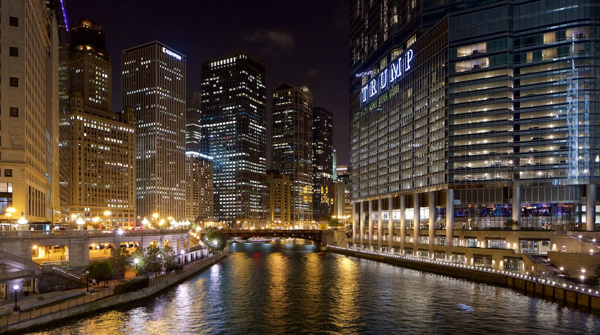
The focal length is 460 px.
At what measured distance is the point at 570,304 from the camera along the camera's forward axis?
233ft

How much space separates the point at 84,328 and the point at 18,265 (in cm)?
1759

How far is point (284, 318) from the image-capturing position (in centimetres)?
6575

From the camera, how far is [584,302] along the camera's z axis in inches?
2719

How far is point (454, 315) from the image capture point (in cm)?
6656

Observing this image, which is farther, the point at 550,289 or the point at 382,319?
the point at 550,289

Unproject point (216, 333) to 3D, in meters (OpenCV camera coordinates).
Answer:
(-10.48, 20.70, 57.28)

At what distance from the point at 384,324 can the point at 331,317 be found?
313 inches

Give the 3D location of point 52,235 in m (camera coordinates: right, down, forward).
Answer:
(-39.86, 10.93, 74.00)

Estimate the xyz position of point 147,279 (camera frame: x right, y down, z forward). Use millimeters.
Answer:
(-25255, 18546, 76250)

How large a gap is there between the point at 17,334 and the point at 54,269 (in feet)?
63.1

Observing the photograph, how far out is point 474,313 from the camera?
66.8 metres

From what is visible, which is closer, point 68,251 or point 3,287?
point 3,287

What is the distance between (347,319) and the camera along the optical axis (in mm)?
65438

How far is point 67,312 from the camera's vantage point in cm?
5750

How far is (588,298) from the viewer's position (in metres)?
68.4

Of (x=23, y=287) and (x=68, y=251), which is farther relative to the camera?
(x=68, y=251)

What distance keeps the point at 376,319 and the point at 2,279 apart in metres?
50.8

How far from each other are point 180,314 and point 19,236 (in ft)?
88.5

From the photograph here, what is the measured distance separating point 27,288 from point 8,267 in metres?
4.30

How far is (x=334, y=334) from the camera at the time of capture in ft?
189
